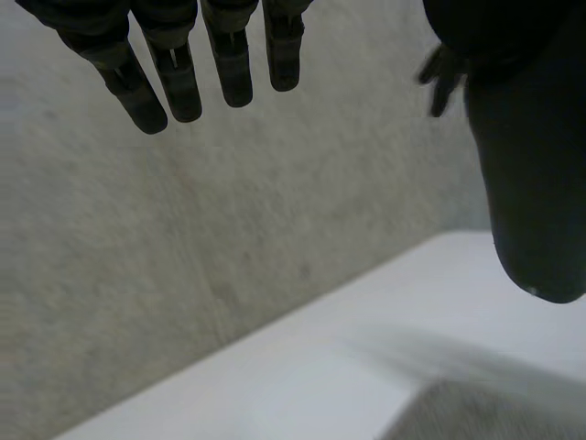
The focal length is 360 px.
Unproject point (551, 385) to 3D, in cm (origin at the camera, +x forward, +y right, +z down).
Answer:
(39.1, 28.3, 17.8)

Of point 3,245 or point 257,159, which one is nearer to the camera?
point 3,245

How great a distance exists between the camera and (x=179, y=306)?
66.0cm

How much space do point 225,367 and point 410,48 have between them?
2.846 ft

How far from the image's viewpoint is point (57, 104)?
1.869 feet

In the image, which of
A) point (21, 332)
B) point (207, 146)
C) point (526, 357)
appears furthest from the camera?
point (207, 146)

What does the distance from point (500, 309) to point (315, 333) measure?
11.99 inches

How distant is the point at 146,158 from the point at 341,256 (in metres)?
0.460

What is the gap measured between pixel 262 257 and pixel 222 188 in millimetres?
160

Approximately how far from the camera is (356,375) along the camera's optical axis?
0.503 meters

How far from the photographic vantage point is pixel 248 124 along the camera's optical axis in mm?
720

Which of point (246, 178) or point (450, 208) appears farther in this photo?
point (450, 208)

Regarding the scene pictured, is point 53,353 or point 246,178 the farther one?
point 246,178

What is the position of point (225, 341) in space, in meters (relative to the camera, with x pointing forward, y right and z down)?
(0.699, -0.133, 0.231)

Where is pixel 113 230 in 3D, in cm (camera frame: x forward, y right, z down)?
(61.0, -30.6, 1.3)

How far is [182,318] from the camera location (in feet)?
2.174

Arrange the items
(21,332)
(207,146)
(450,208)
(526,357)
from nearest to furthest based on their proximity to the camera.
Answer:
(526,357) < (21,332) < (207,146) < (450,208)

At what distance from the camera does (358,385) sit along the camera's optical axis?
18.93 inches

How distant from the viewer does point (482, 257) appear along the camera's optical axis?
75.6 centimetres

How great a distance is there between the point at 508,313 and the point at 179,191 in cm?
58.1

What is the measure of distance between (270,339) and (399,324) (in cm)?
23.9

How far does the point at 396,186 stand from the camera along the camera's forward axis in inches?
35.47

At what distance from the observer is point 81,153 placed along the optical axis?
0.586 metres
